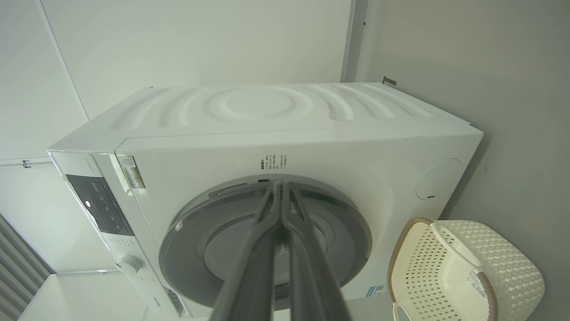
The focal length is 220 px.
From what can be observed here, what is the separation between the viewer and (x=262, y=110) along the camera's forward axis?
48.6cm

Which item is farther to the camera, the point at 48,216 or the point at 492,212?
the point at 48,216

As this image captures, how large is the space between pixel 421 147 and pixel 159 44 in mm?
923

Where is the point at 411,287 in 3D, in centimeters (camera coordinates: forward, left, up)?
(56.8, -34.2, -34.1)

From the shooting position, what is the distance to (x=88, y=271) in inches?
52.19

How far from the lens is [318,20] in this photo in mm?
826

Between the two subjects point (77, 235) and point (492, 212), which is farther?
point (77, 235)

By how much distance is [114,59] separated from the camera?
2.681 ft

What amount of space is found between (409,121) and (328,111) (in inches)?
6.91

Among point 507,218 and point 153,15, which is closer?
point 507,218

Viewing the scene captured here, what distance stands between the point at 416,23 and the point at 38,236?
2028 millimetres

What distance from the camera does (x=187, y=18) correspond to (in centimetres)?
77.6

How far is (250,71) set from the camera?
885 millimetres

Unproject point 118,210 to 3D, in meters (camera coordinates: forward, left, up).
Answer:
(0.396, 0.302, -0.094)

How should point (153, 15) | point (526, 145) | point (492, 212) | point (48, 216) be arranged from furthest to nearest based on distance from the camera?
point (48, 216), point (153, 15), point (492, 212), point (526, 145)

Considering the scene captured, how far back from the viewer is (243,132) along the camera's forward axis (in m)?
0.386

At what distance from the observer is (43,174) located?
3.222 feet

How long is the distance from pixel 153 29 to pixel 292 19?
1.687 feet

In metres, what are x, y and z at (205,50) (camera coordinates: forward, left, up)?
(0.830, 0.298, 0.416)

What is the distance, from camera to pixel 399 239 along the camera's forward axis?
52.8 cm

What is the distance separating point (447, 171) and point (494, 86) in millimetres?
196

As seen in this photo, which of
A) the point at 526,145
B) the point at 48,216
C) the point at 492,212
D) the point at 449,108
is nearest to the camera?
the point at 526,145

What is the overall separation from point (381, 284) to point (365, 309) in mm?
494
